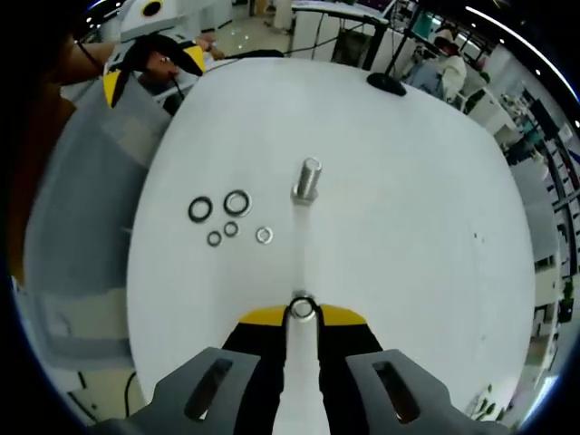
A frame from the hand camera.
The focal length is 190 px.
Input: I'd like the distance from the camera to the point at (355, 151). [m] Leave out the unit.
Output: 0.272
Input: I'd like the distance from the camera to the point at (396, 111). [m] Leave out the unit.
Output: 0.332
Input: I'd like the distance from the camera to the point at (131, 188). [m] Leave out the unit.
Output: 0.222
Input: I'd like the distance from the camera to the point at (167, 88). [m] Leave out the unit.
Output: 0.470
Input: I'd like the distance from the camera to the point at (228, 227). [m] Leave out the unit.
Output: 0.215
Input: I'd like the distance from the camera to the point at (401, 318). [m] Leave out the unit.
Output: 0.198
